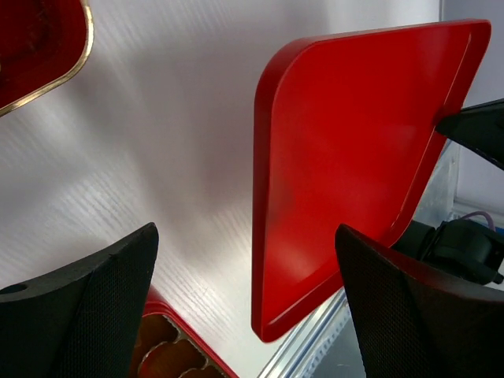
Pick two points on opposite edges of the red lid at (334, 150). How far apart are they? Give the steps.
Actual size: about 17.9 cm
Opposite edges: (255, 330), (389, 29)
Apparent size = sqrt((389 - 255)^2 + (330 - 29)^2) = 329 px
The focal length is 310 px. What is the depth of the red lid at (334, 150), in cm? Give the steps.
Distance = focal length * actual size / apparent size = 310 * 17.9 / 329 = 16.9 cm
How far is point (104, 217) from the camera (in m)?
0.188
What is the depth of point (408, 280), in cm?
8.0
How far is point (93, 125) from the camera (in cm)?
16.9
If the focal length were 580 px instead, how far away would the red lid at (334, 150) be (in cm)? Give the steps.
Distance = focal length * actual size / apparent size = 580 * 17.9 / 329 = 31.6 cm
